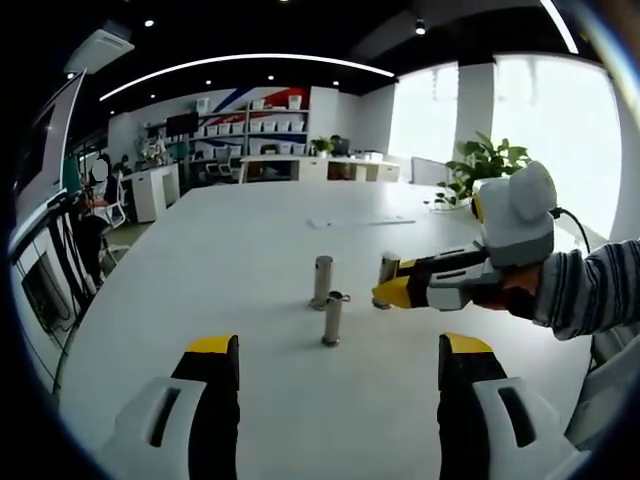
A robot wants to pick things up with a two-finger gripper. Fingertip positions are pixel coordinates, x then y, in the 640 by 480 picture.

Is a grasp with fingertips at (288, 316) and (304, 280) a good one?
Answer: No

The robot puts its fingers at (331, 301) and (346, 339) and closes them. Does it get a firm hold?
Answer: Yes

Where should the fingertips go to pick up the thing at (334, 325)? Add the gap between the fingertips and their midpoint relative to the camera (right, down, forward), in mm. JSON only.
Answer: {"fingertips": [[309, 316], [361, 321]], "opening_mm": 48, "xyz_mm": [2, 69, 188]}

